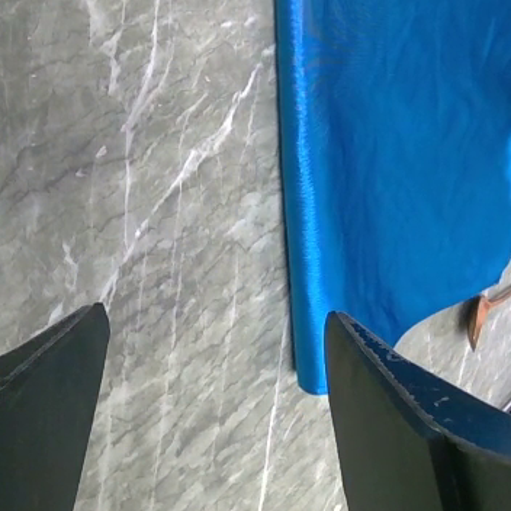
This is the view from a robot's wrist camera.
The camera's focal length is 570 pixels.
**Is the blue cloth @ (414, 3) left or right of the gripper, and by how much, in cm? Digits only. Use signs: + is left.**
-9.8

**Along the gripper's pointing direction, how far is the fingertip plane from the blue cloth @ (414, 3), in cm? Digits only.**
21.3

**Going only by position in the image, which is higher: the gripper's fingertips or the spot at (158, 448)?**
the gripper's fingertips

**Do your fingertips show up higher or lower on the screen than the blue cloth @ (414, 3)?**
lower

